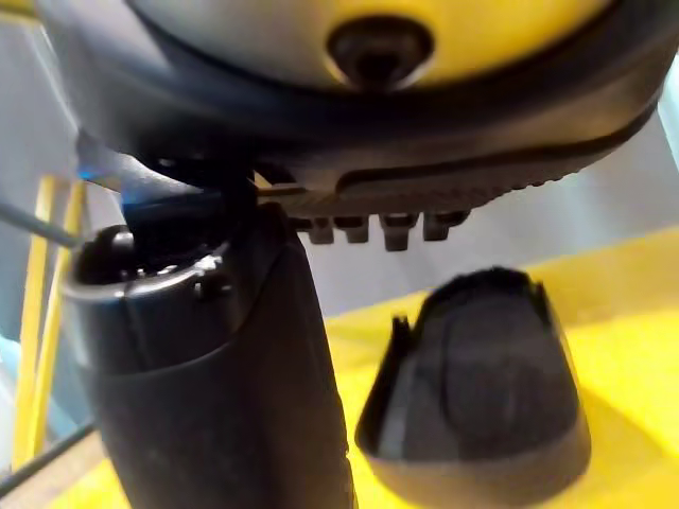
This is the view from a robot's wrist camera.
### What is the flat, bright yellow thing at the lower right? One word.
Surface

### Pixel column 80, row 284 closer than pixel column 440, row 418? (yes/no)
Yes.

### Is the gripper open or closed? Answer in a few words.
Can't tell from this view

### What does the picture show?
A blurry close-up of black plastic parts, including an upright cylinder-like piece and a tapered piece, with a bright yellow surface and a grey background behind them.

### How much more remote from the camera is pixel column 503, row 470 than pixel column 208, row 133? [m] Round it.
0.10 meters.

### How far off is pixel column 325, row 442 from whoever took this picture? [m] Round it.
0.07 meters.

### Give me the range from the camera to the housing at column 477, row 392. [m] Round it.
0.20 meters.

